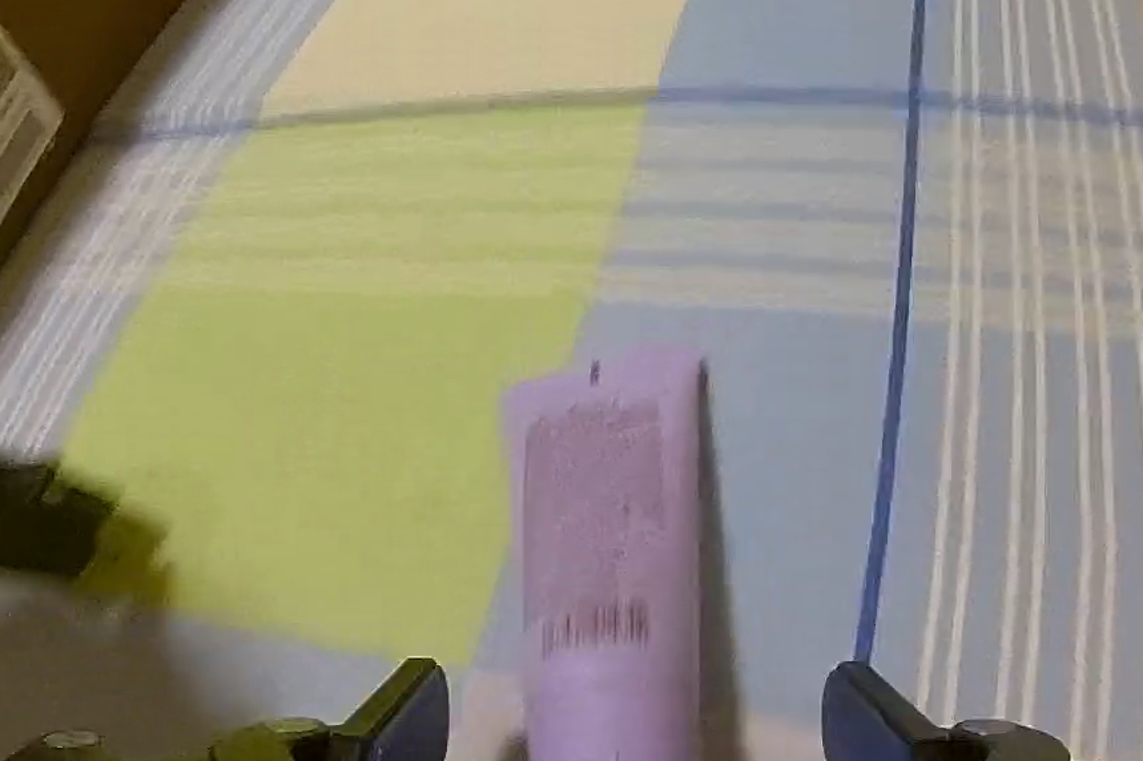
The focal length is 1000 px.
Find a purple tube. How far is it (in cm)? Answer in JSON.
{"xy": [619, 602], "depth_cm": 15.0}
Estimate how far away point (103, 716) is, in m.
0.200
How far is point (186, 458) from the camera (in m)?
0.239
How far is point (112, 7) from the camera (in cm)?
34.3
